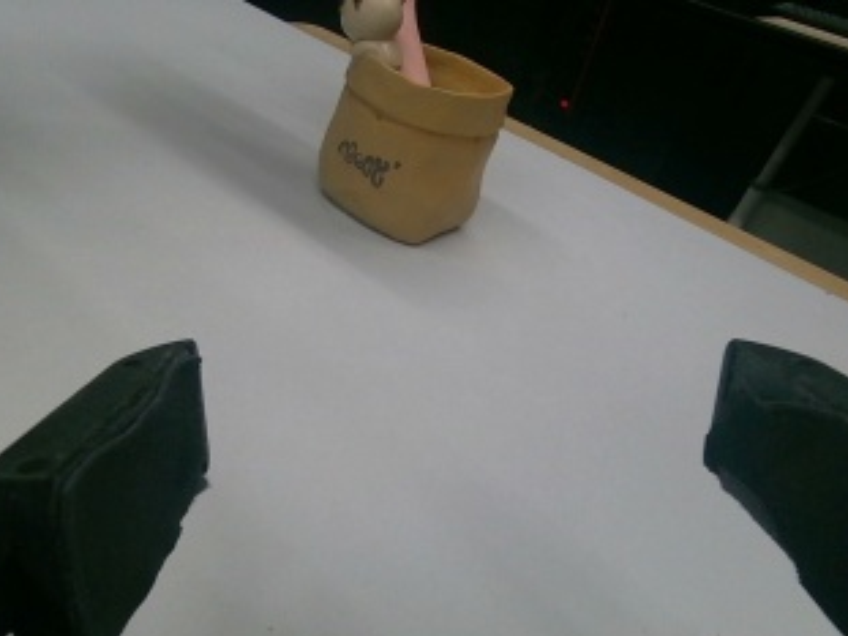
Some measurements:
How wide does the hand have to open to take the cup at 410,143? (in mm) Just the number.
76

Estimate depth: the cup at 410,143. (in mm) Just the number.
266

